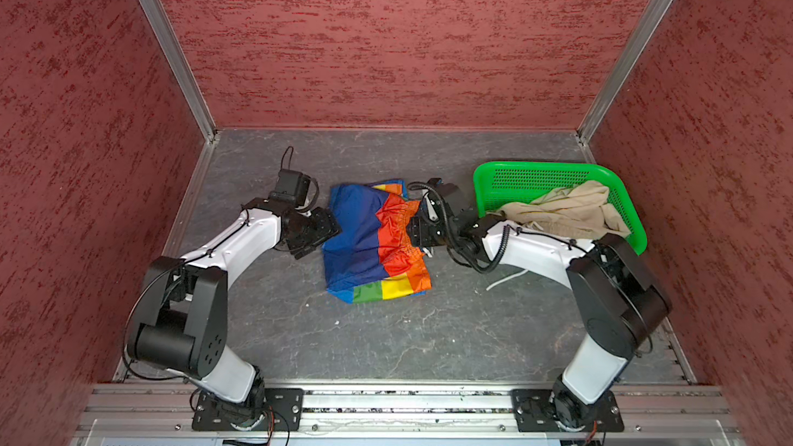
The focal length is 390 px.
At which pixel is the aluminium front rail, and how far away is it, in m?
(108, 408), 0.761 m
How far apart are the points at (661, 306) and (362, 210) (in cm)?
64.8
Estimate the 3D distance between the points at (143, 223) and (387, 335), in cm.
62.4
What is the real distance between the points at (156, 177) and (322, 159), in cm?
43.3
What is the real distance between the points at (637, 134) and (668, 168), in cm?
14.2
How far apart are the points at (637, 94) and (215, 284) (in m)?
1.105
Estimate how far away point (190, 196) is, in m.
1.133
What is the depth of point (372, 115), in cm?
123.3
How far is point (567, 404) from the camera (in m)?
0.654
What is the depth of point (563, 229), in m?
0.904
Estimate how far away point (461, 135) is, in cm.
123.4
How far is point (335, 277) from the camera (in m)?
0.874
